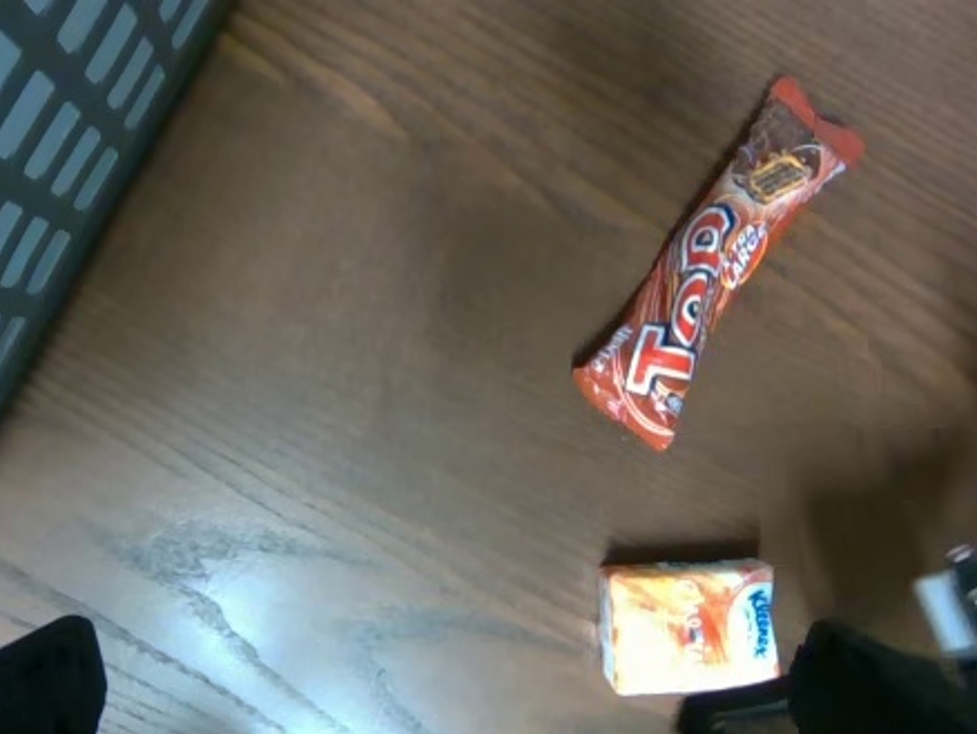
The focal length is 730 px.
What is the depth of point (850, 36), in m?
0.351
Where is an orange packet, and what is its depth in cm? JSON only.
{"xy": [799, 152], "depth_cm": 33.1}
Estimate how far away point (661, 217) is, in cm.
34.5
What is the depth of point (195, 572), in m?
0.330
